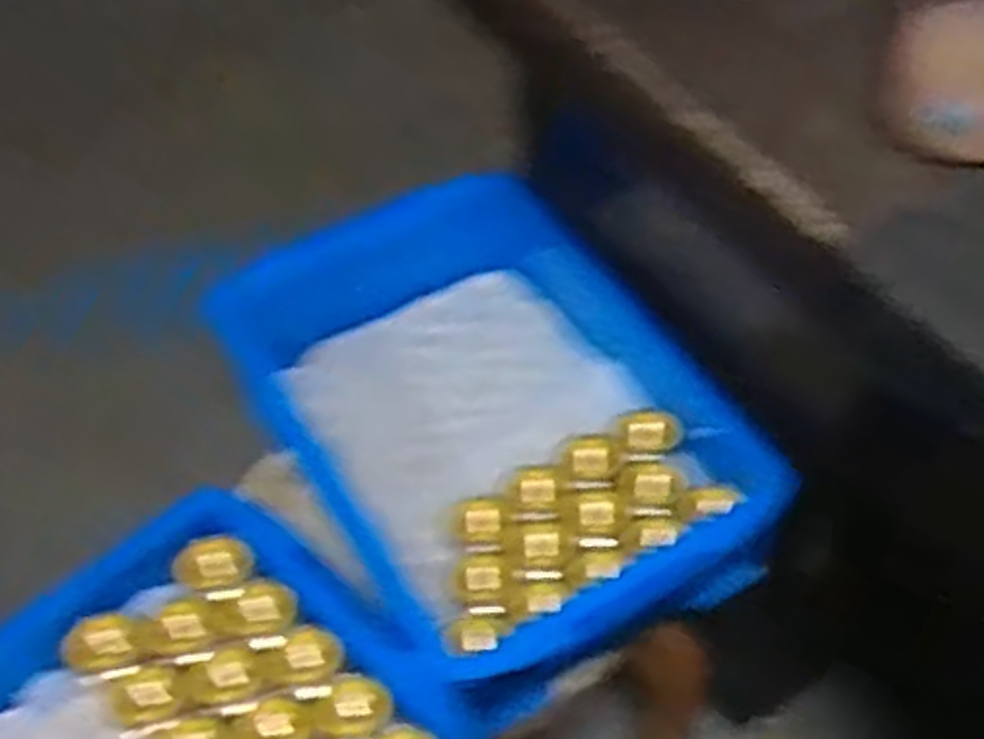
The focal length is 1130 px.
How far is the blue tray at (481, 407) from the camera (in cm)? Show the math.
Edge pixels: (360, 212), (646, 629)
Real size ≈ 33.6 cm
Size in the image = √((646 - 360)² + (629 - 212)²) = 506 px
Depth = focal length × real size / size in the image = 1130 × 33.6 / 506 = 75.0 cm
